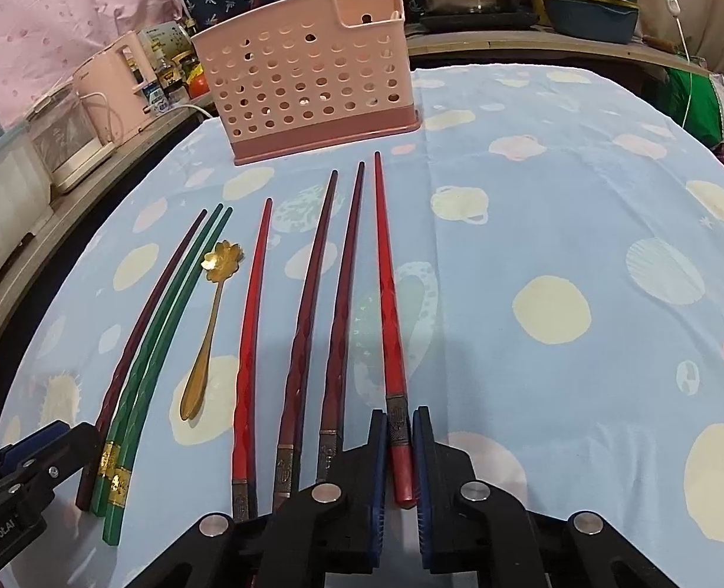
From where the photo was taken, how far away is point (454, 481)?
0.074 m

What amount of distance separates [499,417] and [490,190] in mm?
141

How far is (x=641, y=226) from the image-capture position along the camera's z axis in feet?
0.513

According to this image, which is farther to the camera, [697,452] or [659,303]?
[659,303]

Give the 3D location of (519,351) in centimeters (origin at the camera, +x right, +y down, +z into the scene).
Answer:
(6.0, 2.1, 12.9)

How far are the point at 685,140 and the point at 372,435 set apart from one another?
0.376 meters

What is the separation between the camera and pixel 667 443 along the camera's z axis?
0.283 ft

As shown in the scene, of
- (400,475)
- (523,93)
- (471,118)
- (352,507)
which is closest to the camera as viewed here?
(352,507)

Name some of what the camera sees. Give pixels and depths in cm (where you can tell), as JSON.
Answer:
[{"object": "pink perforated utensil holder", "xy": [305, 76], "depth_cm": 27.3}, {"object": "blue dish", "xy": [594, 13]}]

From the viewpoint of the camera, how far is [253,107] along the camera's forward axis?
0.297 metres

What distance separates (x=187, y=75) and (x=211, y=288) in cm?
108.0

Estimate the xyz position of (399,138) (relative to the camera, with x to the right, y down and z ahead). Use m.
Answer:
(0.028, -0.130, 0.285)

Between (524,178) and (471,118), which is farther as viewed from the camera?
(471,118)

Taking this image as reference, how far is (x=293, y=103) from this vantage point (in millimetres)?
291

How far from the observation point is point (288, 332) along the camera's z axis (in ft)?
0.549

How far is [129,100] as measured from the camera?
615 mm

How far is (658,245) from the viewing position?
145 millimetres

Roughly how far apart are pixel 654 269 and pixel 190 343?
0.242 m
